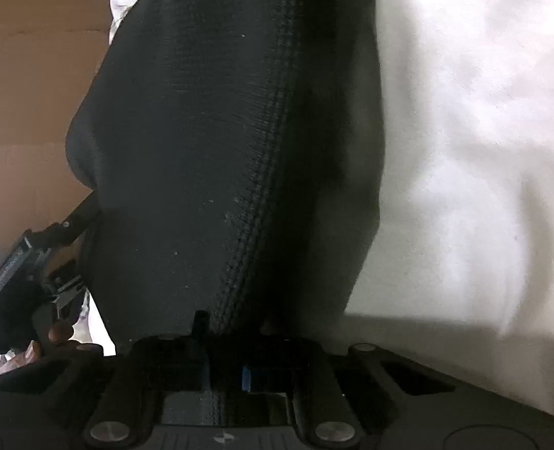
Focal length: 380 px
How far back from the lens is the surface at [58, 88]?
45.1 centimeters
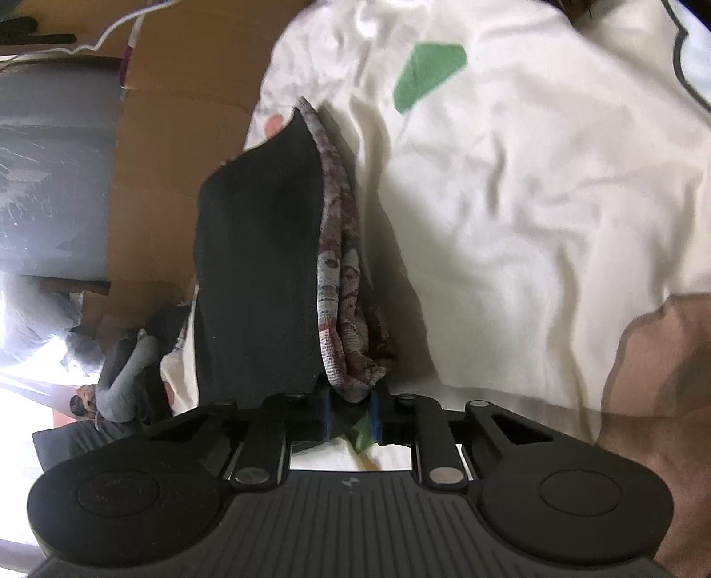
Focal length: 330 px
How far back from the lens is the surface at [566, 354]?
9.7 centimeters
